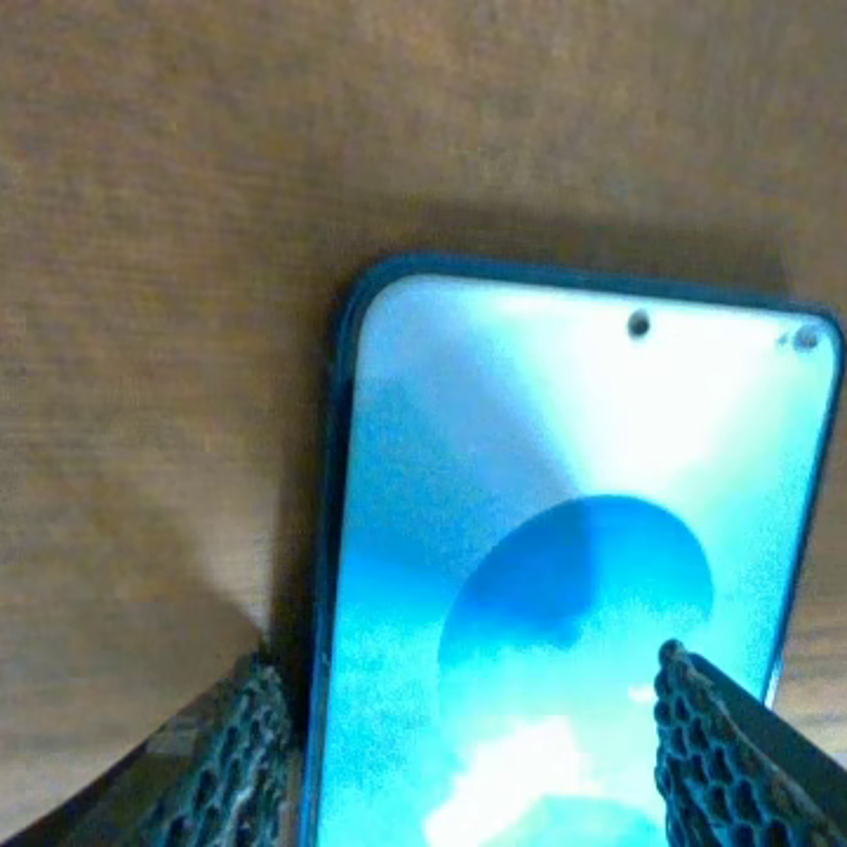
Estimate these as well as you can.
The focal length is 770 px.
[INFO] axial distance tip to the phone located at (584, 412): 1.7 centimetres
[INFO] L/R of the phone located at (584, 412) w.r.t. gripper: right
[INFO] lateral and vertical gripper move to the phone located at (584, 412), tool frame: 1.4 centimetres right, 3.1 centimetres up
